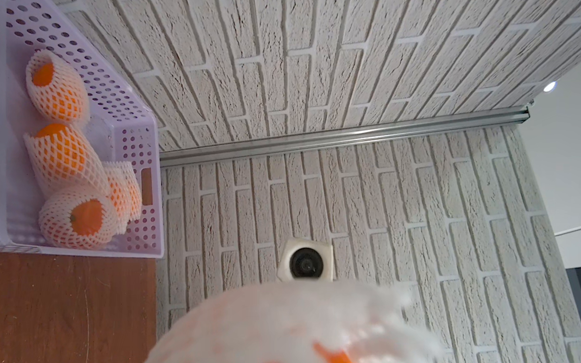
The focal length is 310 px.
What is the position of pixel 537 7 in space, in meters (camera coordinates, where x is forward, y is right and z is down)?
(0.548, 0.378, -0.246)

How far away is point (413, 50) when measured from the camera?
0.598 meters

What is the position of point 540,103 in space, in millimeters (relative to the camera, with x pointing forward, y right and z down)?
(845, 610, -171)

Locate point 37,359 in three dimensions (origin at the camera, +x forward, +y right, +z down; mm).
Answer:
(323, -298, 195)

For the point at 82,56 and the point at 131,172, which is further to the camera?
the point at 131,172

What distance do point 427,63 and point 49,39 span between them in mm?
602

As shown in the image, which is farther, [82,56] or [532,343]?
[532,343]

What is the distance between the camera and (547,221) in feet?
2.490

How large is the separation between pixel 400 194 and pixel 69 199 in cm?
68.0

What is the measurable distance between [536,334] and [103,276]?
876 mm

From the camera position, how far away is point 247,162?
815mm

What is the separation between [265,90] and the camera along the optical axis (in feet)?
2.130

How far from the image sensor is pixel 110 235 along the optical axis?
15.29 inches

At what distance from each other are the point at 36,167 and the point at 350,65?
51.8 cm

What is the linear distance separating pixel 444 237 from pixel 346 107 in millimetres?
363

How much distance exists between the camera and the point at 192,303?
27.65 inches

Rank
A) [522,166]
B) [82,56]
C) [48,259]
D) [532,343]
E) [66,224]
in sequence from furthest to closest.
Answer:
1. [522,166]
2. [532,343]
3. [82,56]
4. [48,259]
5. [66,224]

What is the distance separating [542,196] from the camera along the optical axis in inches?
30.74

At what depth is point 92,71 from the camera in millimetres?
444

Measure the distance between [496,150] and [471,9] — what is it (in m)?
0.404

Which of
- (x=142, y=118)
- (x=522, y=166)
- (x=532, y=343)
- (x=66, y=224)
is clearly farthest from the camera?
(x=522, y=166)

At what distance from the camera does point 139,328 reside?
563 mm

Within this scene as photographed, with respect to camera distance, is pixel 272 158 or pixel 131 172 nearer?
pixel 131 172
